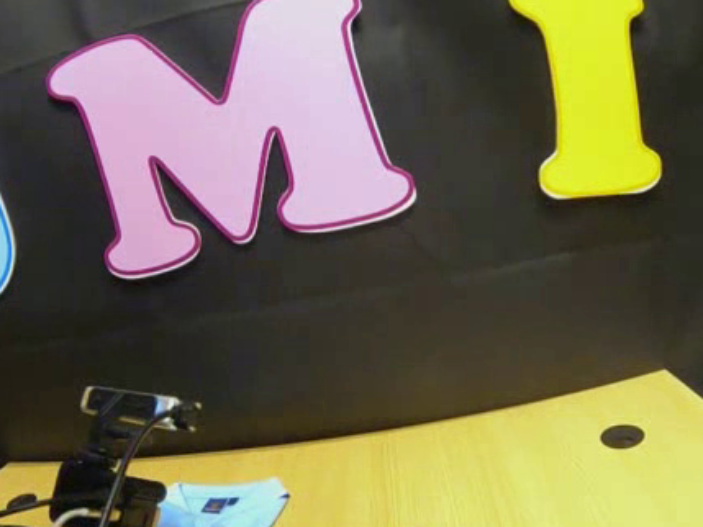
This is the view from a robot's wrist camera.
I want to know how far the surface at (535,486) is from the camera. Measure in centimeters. Approx. 46.8 centimeters
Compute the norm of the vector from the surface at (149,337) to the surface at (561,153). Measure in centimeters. Approx. 53.8 centimeters
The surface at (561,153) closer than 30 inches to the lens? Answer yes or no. Yes
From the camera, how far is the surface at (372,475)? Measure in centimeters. Approx. 55.7 centimeters
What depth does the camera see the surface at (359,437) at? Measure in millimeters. Approx. 655 millimeters
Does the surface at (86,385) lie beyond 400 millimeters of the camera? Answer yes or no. Yes
